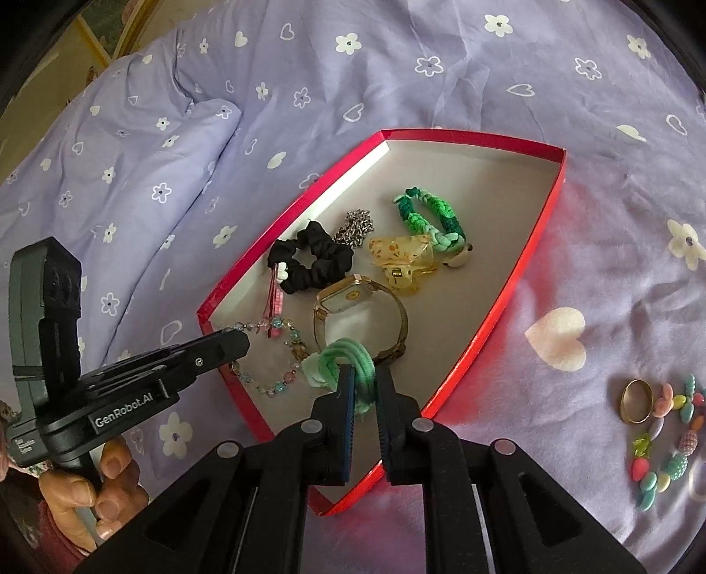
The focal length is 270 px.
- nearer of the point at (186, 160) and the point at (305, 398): the point at (305, 398)
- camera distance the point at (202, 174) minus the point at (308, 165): 152 mm
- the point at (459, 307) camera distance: 148 mm
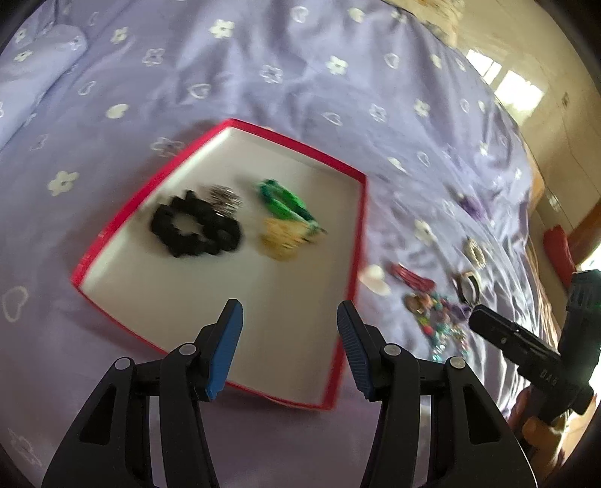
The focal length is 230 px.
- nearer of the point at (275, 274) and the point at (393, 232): the point at (275, 274)
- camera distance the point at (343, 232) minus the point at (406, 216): -55 mm
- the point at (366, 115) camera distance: 418 mm
